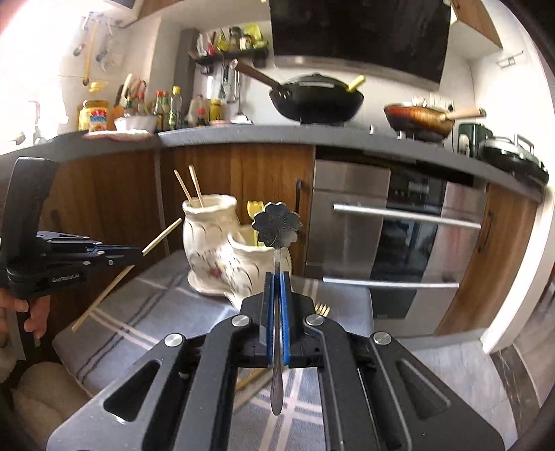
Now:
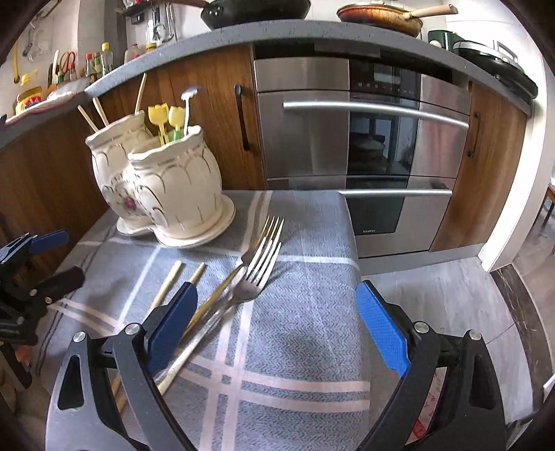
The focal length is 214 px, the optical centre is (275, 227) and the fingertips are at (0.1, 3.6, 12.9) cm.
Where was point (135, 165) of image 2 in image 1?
[236, 251]
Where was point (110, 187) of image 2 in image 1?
[201, 255]
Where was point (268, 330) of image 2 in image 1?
[315, 377]
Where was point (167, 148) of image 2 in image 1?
[268, 250]
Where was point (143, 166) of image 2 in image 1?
[244, 254]
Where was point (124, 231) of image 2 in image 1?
[195, 287]
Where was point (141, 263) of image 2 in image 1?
[211, 318]
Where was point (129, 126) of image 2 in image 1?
[228, 212]
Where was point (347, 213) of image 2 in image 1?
[370, 304]
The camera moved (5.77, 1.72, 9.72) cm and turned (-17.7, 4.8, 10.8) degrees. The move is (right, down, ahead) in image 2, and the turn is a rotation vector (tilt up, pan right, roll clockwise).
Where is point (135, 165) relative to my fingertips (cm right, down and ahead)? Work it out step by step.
In image 1: (236, 251)
Lens distortion: too large to triangulate
Depth ≈ 15.9 cm
Right of the camera ≈ -12.7 cm
Down from the camera ≈ -5.6 cm
Offset = (right, down, depth) - fingertips = (-12.7, -5.6, 15.9) - (0.1, 3.6, 12.9) = (-12.8, -9.2, 3.0) cm
Between the fingers? no
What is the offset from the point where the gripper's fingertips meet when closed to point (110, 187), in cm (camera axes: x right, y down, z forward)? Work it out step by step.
In image 1: (201, 255)
Lens distortion: too large to triangulate
Depth ≈ 18.4 cm
Right of the camera ≈ -18.5 cm
Down from the camera ≈ -4.4 cm
Offset = (right, down, depth) - fingertips = (-18.5, -4.4, 18.4) - (0.1, 3.6, 12.9) = (-18.6, -8.0, 5.5) cm
Between the fingers? no
